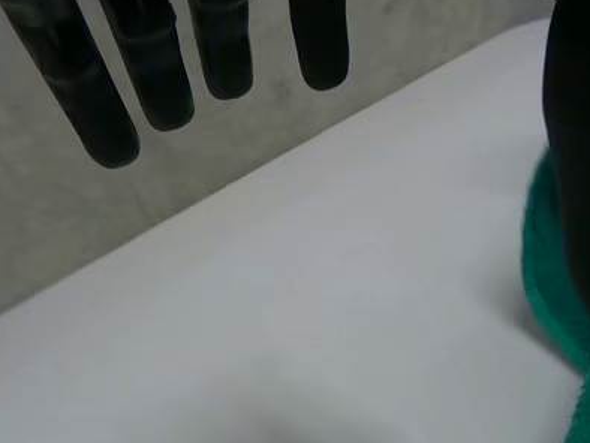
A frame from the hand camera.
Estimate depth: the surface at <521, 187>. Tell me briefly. From where the picture was taken, the surface at <521, 187> is about 405 millimetres away.
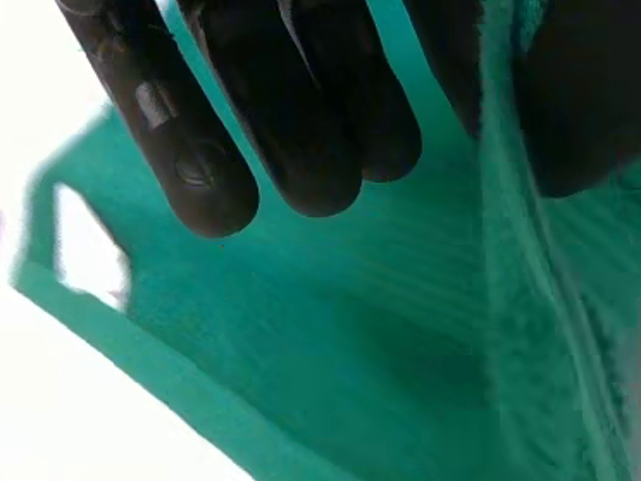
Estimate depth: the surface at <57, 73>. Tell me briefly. From where the picture was taken, the surface at <57, 73> is about 436 millimetres away.
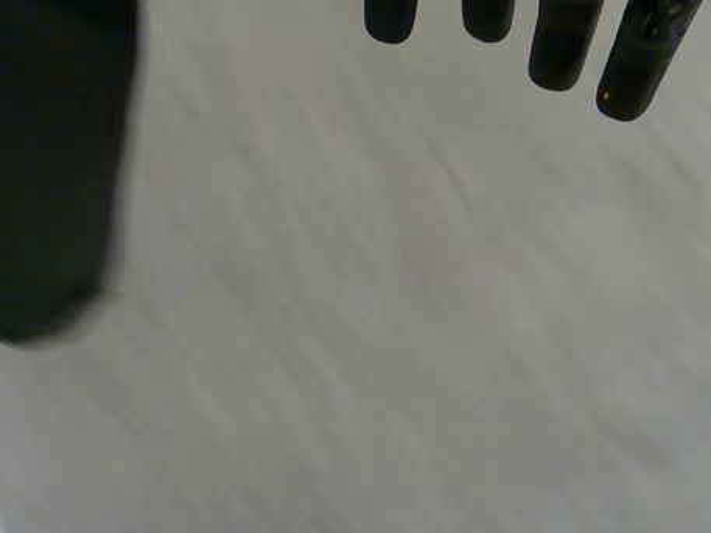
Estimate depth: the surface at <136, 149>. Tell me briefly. From where the picture was taken, the surface at <136, 149> is about 480 millimetres away.
